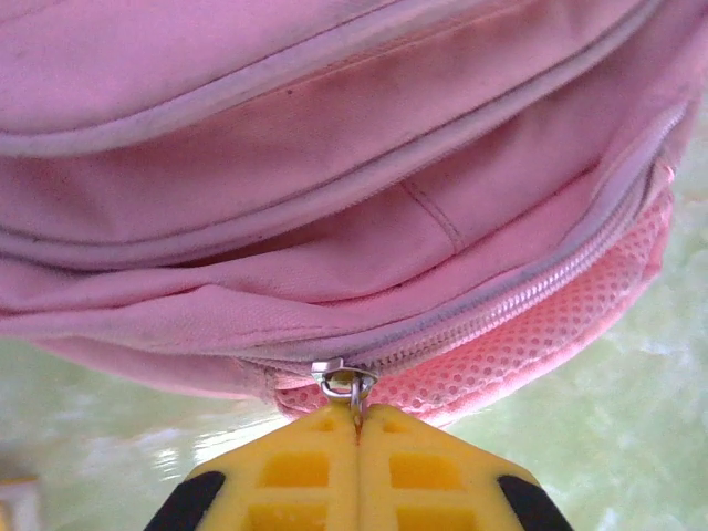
closest to lens, pixel (137, 492) or pixel (527, 487): Pixel (527, 487).
closest to lens, pixel (433, 467) or pixel (688, 456): Pixel (433, 467).
closest to lens, pixel (675, 428) or pixel (220, 492): Pixel (220, 492).
